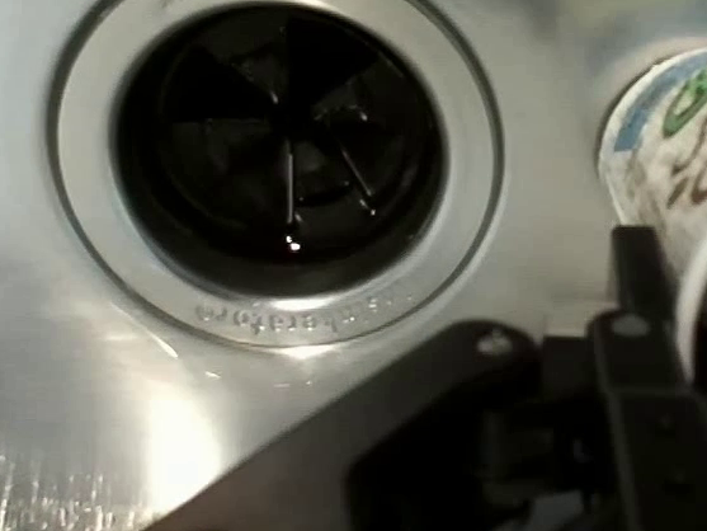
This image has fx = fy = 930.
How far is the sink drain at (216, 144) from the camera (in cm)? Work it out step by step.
Real span: about 11.9 cm
Opposite edges: (48, 144), (509, 144)
Apparent span = 509 - 48 = 461 px
Depth = focal length * real span / apparent span = 930 * 11.9 / 461 = 24.0 cm
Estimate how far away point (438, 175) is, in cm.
26.4
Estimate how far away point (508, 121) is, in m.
0.247
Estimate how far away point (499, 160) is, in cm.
25.4
